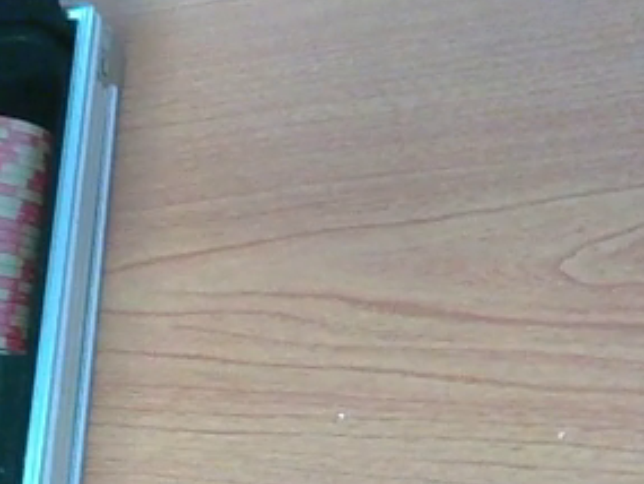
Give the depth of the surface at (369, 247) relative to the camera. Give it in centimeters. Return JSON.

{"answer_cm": 26.9}

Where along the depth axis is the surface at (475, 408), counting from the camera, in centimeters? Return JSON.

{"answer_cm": 25.2}

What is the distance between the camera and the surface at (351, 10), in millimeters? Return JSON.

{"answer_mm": 290}

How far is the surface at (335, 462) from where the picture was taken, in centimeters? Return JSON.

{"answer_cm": 25.4}

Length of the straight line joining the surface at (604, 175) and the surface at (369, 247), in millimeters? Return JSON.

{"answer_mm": 69}

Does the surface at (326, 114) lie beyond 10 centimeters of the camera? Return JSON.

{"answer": true}

